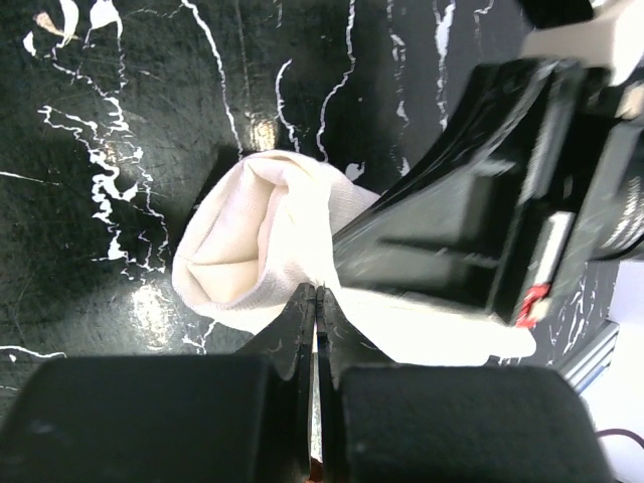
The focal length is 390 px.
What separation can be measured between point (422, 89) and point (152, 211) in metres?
0.161

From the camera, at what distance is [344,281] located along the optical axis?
0.551 feet

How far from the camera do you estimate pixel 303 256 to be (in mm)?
144

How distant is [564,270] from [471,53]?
0.518 ft

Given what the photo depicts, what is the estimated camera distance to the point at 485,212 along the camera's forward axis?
0.530 ft

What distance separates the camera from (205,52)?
0.150 metres

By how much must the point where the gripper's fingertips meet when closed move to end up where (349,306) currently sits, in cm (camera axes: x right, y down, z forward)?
(1.3, 0.7, 2.2)

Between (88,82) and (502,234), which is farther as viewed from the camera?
(502,234)

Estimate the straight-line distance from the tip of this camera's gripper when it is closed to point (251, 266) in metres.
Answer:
0.029

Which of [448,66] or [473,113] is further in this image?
[448,66]

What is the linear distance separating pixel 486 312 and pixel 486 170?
0.059m

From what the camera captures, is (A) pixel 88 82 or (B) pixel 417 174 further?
(B) pixel 417 174

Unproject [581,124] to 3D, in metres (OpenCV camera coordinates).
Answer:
(0.093, -0.043, 0.139)

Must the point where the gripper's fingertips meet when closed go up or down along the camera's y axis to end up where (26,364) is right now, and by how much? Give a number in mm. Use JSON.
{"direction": "down", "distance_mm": 24}

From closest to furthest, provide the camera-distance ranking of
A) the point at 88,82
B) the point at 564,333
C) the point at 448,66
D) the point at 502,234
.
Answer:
the point at 88,82 → the point at 502,234 → the point at 448,66 → the point at 564,333

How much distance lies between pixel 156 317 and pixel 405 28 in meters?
0.188

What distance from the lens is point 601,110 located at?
0.422ft

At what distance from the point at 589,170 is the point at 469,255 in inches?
2.02

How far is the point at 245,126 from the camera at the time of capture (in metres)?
0.167

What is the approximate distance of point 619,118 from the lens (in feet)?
0.419

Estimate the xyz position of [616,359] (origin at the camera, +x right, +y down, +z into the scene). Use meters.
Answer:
(0.466, 0.182, 0.617)

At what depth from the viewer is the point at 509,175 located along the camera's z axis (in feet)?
0.491

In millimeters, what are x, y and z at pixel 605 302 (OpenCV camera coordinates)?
(389, 79, 535)

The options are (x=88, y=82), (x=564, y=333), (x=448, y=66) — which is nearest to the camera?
(x=88, y=82)

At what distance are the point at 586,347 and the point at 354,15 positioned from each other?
0.556 m

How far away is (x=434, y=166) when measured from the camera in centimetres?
16.1

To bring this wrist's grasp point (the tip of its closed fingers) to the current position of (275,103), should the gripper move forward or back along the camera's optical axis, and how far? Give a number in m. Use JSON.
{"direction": "forward", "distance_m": 0.023}
